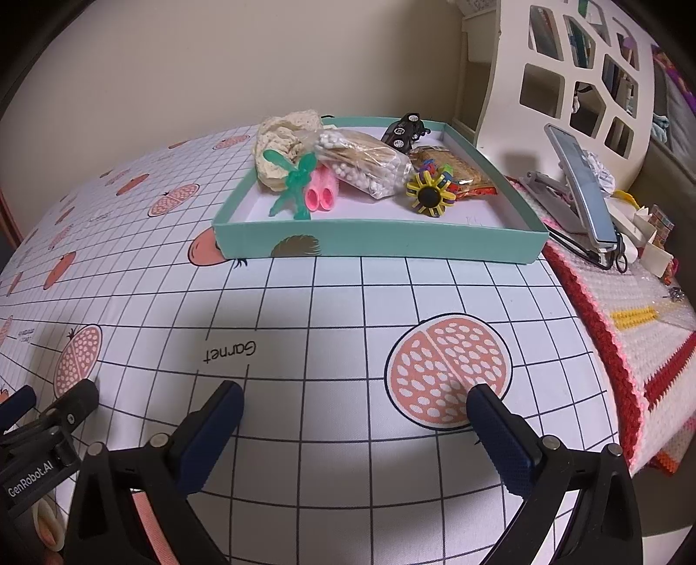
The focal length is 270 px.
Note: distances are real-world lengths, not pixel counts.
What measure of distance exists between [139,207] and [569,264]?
1.587 feet

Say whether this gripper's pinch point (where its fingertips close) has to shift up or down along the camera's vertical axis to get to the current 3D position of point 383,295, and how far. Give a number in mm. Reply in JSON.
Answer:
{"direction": "up", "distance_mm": 43}

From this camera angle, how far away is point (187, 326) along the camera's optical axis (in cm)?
13.9

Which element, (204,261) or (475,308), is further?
(204,261)

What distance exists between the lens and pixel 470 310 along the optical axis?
0.481 feet

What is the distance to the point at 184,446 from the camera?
60 mm

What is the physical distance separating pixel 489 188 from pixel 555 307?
125mm

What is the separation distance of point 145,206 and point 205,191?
9.7cm

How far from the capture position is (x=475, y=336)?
0.136 metres

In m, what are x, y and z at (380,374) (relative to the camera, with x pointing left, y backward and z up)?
(-0.013, -0.123, -0.032)

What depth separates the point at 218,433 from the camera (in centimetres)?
8.0

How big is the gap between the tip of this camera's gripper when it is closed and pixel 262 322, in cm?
5.9

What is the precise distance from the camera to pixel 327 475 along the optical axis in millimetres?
94

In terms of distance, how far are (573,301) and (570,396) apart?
3.23 inches

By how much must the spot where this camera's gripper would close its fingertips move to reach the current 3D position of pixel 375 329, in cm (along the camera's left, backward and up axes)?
(-1.1, -1.0, 2.5)

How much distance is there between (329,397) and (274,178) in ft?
0.608

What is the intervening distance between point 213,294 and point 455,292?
0.494ft

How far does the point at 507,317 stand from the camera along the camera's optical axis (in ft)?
0.471

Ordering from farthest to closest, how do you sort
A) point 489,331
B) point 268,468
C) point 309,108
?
point 309,108 → point 489,331 → point 268,468

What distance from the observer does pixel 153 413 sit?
104mm

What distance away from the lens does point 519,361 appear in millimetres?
125

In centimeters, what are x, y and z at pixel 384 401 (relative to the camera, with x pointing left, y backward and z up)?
(-1.4, -11.5, -4.3)

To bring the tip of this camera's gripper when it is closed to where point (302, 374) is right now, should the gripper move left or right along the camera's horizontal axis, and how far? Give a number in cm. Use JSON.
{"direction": "left", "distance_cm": 2.5}

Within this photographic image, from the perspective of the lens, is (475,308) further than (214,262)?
No

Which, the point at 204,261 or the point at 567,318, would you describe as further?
the point at 204,261

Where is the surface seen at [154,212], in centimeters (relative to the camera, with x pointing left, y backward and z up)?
(22.8, -23.2, 10.8)

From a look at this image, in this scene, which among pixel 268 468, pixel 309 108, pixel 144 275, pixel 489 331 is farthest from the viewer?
pixel 309 108
